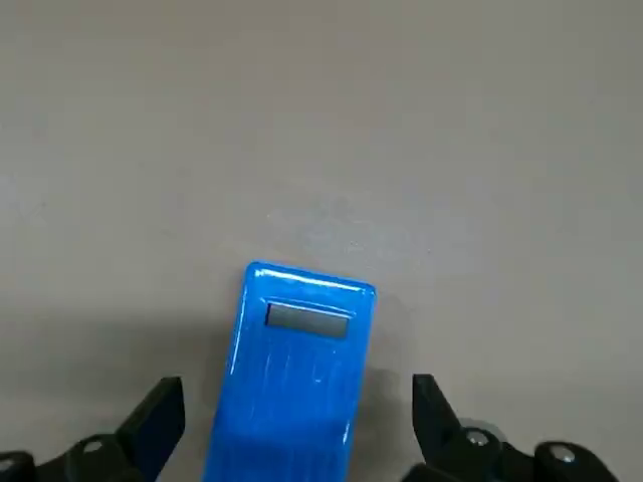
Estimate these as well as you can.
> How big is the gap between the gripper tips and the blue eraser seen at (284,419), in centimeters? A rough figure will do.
2 cm
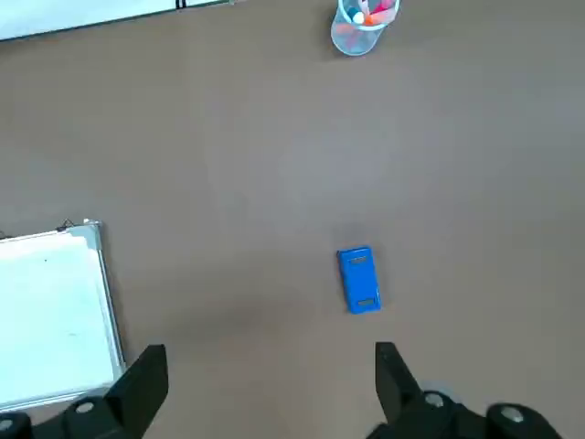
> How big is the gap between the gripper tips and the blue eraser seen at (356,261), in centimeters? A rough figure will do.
45 cm
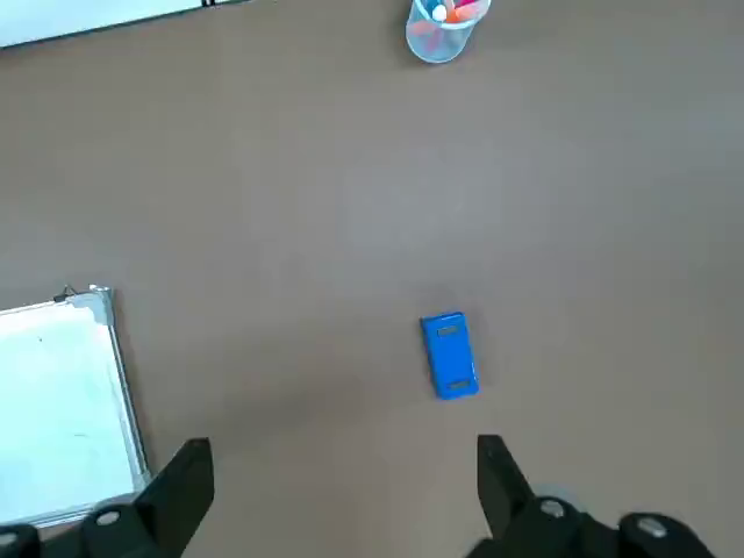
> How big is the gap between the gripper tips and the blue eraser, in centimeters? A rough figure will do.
43 cm
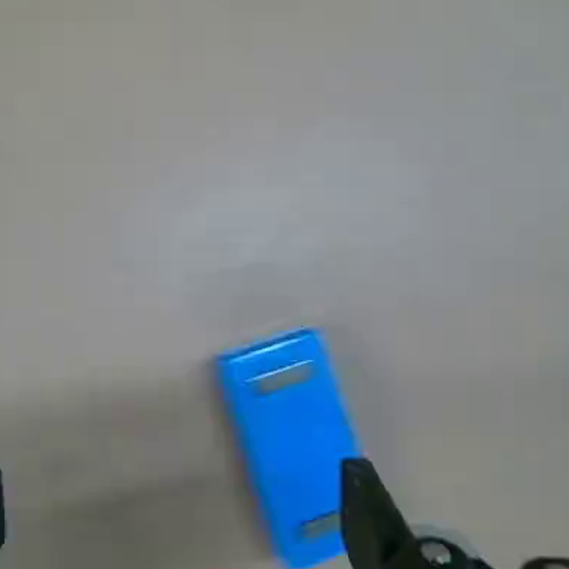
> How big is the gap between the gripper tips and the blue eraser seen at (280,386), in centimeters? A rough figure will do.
14 cm
